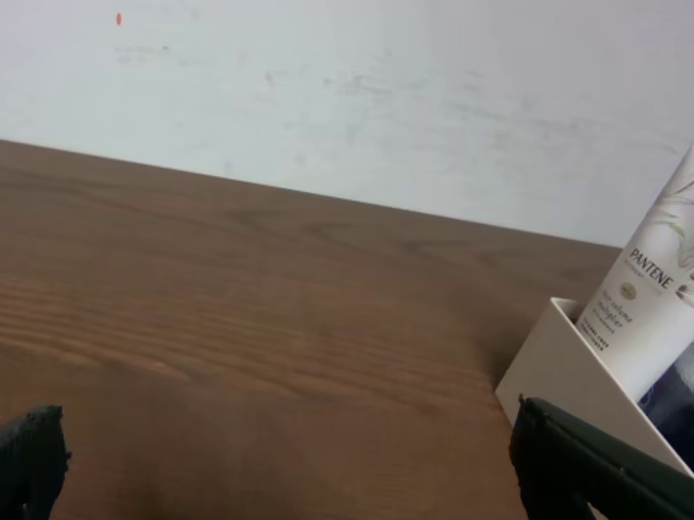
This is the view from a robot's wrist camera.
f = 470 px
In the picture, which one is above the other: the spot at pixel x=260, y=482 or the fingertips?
the fingertips
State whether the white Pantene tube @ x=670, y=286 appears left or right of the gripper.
right
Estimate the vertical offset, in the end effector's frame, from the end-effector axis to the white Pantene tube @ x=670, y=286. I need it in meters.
0.043 m down
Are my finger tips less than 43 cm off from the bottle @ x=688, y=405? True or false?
true
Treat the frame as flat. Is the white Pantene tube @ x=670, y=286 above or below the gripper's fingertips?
above
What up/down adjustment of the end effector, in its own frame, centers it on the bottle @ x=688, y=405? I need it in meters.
0.109 m down
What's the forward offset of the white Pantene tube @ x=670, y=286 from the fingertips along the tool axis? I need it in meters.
approximately 0.136 m
